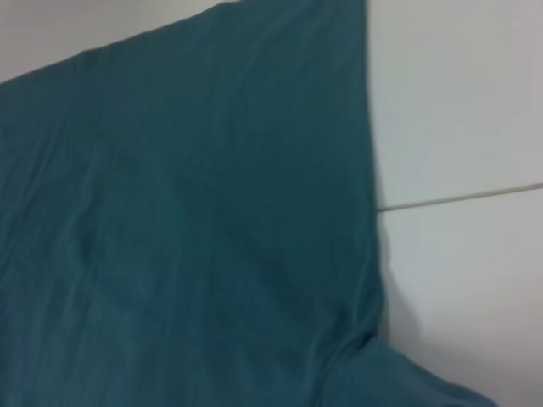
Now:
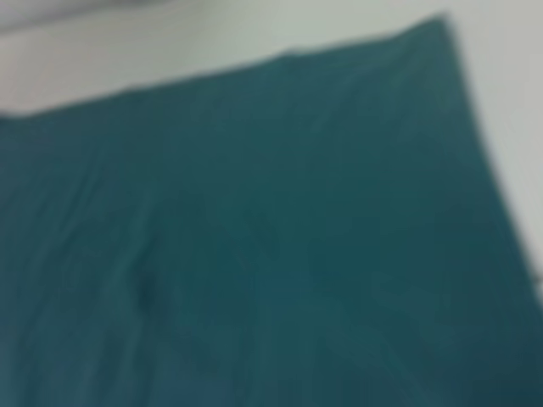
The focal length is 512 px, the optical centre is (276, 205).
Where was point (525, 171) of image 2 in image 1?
[408, 100]
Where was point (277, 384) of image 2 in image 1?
[192, 290]
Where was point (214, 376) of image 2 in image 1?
[148, 288]
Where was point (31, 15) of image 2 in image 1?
out of view
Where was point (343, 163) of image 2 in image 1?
[264, 101]
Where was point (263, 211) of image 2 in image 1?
[196, 150]
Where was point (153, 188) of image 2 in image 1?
[110, 135]
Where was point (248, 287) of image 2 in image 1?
[178, 217]
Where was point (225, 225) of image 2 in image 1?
[165, 164]
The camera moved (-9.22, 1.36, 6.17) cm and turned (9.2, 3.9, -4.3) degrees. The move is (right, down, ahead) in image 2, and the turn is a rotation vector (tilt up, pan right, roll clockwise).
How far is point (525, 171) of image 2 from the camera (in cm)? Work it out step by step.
Match in image 1: (408, 100)
Lens distortion: small
Without the rotation = (408, 100) rotated by (-9.2, -3.9, 4.3) degrees = (374, 193)
Parallax in x = 374 - 525 = -151 px
Pixels from centre = 374 - 276 = 98 px
Depth = (focal length · move right - pixels from centre · move ahead) / parallax = (512 · (-9.22) - 98 · 6.17) / (-151) = (-4720.64 - 604.66) / (-151) = -5325.3 / (-151) = 35.3 cm
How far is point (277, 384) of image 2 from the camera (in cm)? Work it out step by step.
Match in image 1: (192, 290)
Lens distortion: small
Without the rotation = (192, 290) rotated by (-9.2, -3.9, 4.3) degrees = (142, 371)
Parallax in x = 142 - 277 = -135 px
Pixels from centre = 142 - 276 = -134 px
Depth = (focal length · move right - pixels from centre · move ahead) / parallax = (512 · (-9.22) - (-134) · 6.17) / (-135) = (-4720.64 - (-826.78)) / (-135) = -3893.86 / (-135) = 28.8 cm
